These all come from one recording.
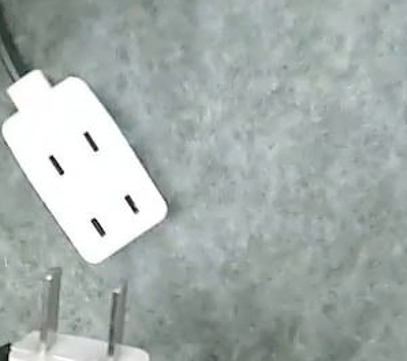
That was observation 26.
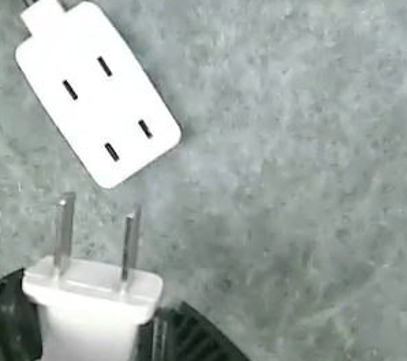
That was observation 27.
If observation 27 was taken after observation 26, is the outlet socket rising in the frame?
yes
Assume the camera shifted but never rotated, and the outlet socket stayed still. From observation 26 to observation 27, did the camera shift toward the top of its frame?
no
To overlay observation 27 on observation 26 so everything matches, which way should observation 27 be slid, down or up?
down
